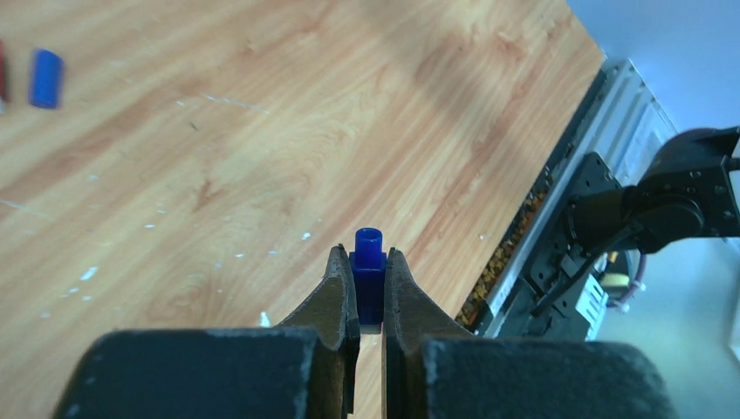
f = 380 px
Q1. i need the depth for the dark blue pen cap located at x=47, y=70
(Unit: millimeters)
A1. It's 205 millimeters away.

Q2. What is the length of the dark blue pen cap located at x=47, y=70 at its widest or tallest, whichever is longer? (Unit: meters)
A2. That's around 0.032 meters.

